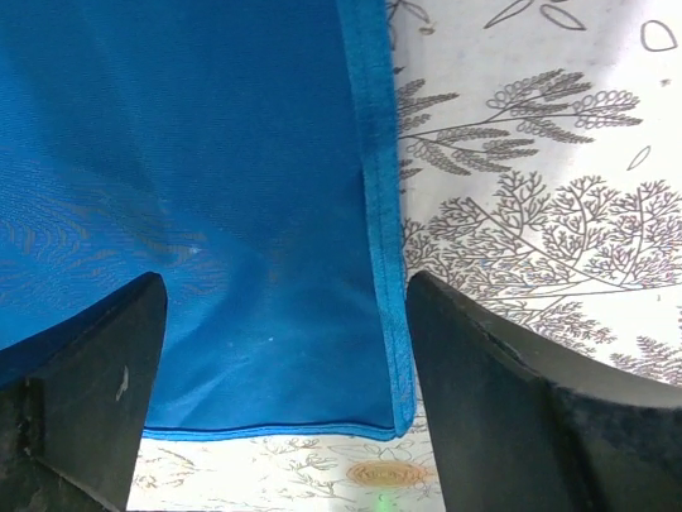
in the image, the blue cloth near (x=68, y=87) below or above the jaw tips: above
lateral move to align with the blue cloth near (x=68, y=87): 4.7 centimeters to the left
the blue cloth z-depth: 11.9 centimeters
